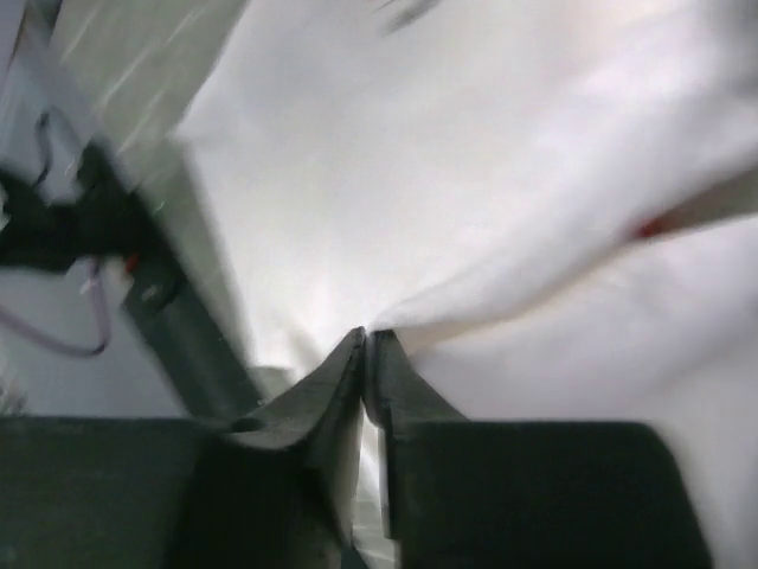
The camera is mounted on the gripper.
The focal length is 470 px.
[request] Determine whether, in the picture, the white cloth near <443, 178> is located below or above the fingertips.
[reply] Above
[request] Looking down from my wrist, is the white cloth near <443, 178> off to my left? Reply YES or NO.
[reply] NO
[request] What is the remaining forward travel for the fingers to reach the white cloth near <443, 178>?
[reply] About 16.6 centimeters
